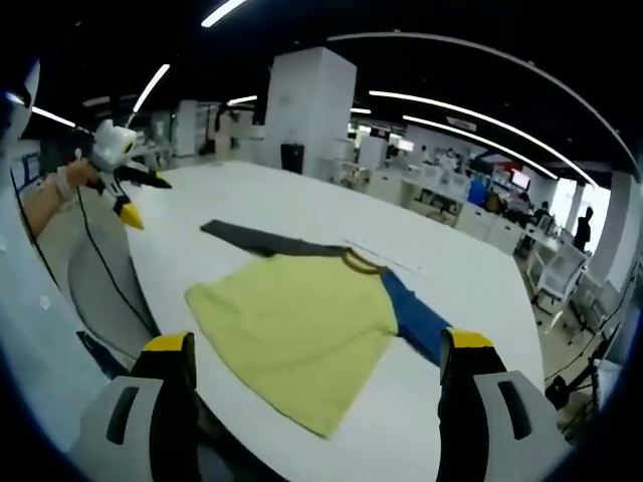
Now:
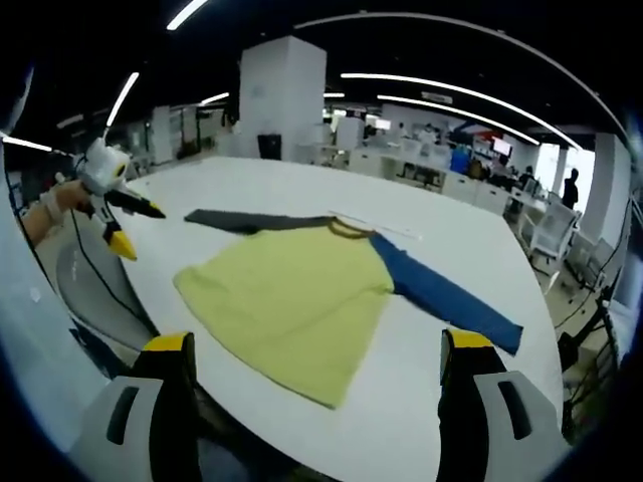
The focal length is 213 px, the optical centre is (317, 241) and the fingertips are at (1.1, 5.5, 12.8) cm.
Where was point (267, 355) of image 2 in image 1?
[270, 382]
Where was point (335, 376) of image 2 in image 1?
[329, 409]
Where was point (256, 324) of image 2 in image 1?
[263, 351]
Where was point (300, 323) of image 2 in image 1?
[305, 356]
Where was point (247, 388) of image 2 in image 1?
[248, 409]
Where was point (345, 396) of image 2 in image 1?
[337, 428]
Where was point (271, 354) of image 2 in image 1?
[274, 382]
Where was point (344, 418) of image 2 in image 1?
[335, 446]
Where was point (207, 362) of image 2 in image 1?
[212, 381]
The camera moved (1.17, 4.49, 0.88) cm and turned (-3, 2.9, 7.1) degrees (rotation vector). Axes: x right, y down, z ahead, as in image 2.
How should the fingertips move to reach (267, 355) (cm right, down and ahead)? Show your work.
In image 1: (270, 382)
Lens distortion: too large to triangulate
Depth ≈ 25.2 cm
Right of the camera ≈ -6.6 cm
Down from the camera ≈ 15.4 cm
From the fingertips = (right, down, depth) - fingertips = (-6.6, 15.4, 25.2) - (1.1, 5.5, 12.8) = (-7.7, 9.9, 12.4) cm
Would closing now pinch that exact spot? no
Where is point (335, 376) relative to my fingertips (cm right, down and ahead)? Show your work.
In image 1: (329, 409)
Lens distortion: too large to triangulate
Depth ≈ 23.2 cm
Right of the camera ≈ 2.3 cm
Down from the camera ≈ 17.1 cm
From the fingertips = (right, down, depth) - fingertips = (2.3, 17.1, 23.2) - (1.1, 5.5, 12.8) = (1.2, 11.6, 10.4) cm
Would closing now pinch that exact spot? no
